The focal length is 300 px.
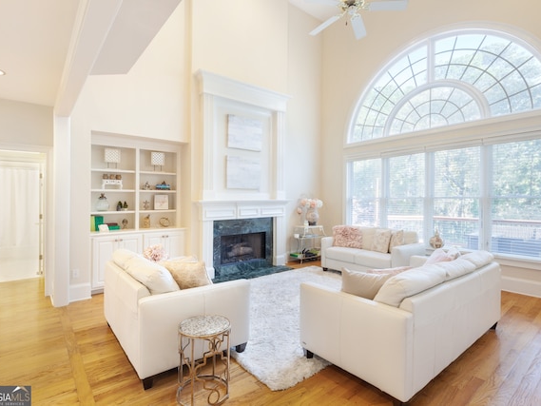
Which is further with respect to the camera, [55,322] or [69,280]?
[69,280]

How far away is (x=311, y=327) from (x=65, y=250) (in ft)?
10.9

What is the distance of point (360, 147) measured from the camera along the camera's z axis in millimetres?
6392

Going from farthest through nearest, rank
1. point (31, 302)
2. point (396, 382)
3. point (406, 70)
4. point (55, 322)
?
1. point (406, 70)
2. point (31, 302)
3. point (55, 322)
4. point (396, 382)

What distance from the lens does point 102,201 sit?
15.2 feet

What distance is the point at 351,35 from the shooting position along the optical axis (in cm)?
654

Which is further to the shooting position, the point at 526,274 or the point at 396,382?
the point at 526,274

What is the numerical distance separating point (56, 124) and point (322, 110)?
540 cm

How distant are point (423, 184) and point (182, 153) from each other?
177 inches

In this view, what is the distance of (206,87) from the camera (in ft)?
16.4

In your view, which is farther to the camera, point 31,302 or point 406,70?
point 406,70

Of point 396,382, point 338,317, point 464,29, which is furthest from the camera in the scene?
point 464,29

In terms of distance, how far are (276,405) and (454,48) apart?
6.01 metres

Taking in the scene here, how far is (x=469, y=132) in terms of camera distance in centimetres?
480

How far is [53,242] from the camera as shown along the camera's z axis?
3882 millimetres

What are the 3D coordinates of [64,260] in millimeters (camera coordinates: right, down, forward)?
(-2630, 728, 3816)

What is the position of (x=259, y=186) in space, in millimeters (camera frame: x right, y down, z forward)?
(-218, -317, 5801)

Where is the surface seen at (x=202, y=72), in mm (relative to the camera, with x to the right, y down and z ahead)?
(-1109, -2149, 4897)

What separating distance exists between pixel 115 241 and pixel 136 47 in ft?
10.4

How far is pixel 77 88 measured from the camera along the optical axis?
108 inches

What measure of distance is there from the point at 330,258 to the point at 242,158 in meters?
2.46

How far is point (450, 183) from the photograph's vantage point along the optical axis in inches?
202

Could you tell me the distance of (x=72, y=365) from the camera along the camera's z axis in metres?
2.45
